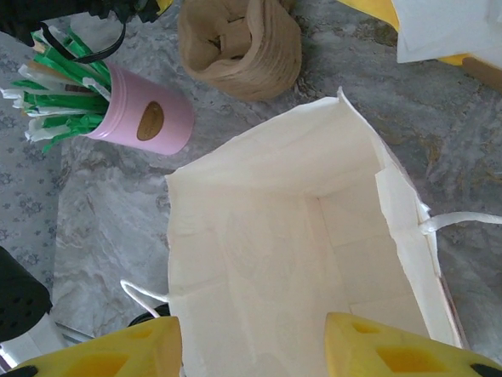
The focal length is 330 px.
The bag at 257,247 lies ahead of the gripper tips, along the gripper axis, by 167 mm.
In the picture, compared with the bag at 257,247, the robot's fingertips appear lower.
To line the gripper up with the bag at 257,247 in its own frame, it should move 6 mm to the right and 79 mm down.
